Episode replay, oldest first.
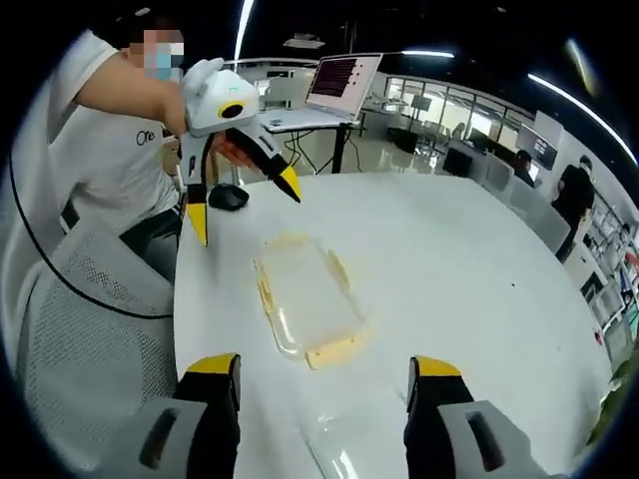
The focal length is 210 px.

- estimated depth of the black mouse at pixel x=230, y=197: 15.4 inches
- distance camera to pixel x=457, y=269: 13.0 inches
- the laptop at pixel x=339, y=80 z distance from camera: 19.6 inches
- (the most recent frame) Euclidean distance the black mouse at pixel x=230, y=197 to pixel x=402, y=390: 17.2 inches
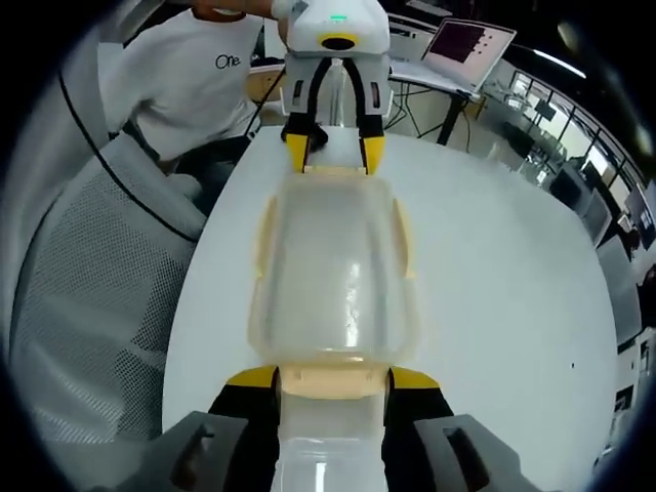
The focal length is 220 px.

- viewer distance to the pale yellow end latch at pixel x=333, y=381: 4.3 inches
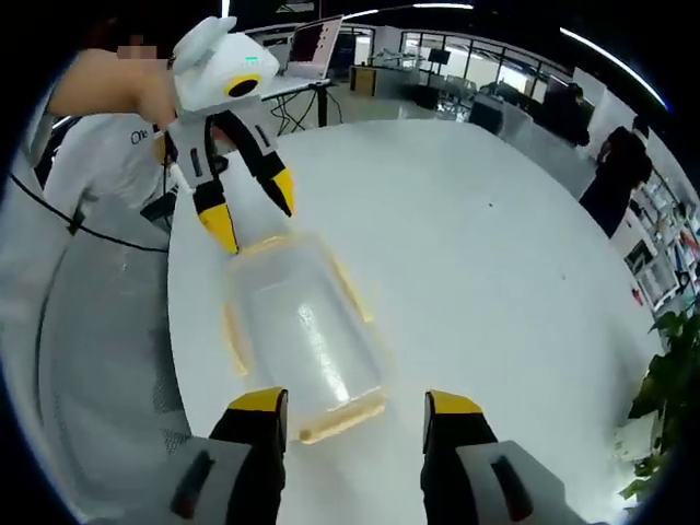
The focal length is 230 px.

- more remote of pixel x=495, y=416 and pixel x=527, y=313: pixel x=527, y=313
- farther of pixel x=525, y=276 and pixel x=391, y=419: pixel x=525, y=276
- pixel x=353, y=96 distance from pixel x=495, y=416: 199.7 inches
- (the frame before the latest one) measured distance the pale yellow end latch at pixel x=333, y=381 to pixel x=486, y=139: 156.4 inches
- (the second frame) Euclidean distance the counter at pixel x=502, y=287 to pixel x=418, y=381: 9.4 inches
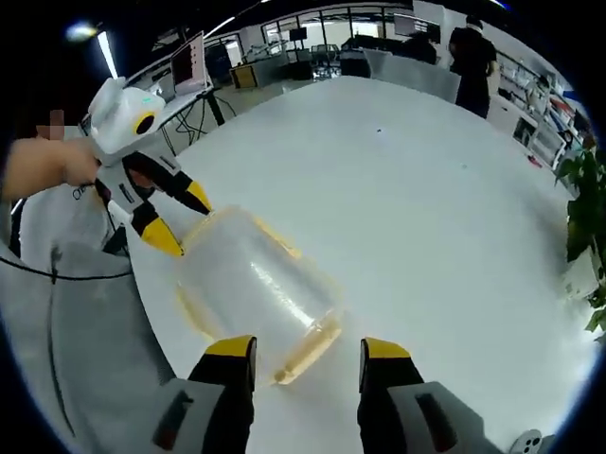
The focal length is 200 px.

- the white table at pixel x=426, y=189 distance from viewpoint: 10.9 inches
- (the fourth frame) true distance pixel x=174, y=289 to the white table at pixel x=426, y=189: 16.9 inches
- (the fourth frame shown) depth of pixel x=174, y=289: 9.9 inches
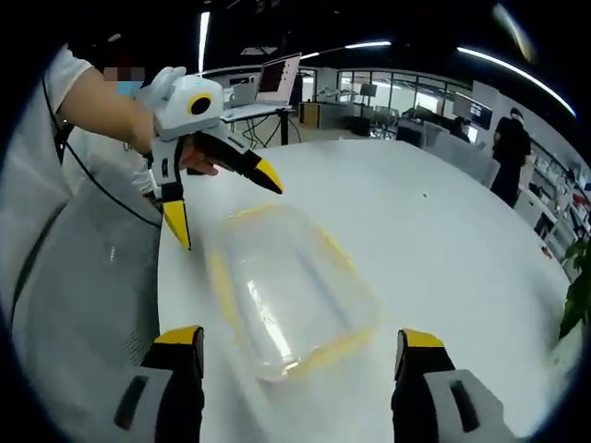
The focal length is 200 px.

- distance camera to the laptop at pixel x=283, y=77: 23.3 inches
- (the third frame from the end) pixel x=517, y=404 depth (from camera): 7.5 inches
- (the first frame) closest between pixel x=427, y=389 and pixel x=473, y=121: pixel x=427, y=389
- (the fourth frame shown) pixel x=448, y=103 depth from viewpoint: 20.2 inches
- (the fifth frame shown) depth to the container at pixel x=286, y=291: 8.8 inches
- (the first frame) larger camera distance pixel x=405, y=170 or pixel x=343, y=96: pixel x=405, y=170
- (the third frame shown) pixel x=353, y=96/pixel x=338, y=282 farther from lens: pixel x=353, y=96
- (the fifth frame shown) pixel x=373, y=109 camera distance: 167.5 inches
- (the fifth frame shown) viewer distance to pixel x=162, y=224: 12.8 inches
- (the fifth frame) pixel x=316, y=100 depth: 173.7 inches
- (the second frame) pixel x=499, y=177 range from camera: 14.5 inches
